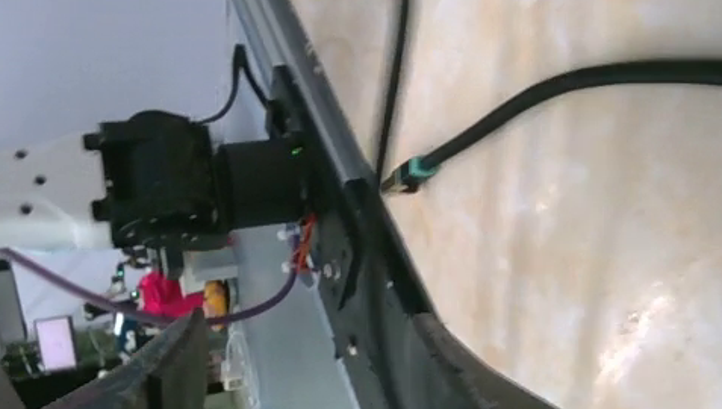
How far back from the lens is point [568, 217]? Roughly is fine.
The depth is 22cm.

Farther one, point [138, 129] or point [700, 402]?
Farther: point [138, 129]

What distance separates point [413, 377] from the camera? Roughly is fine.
It's 13cm away.

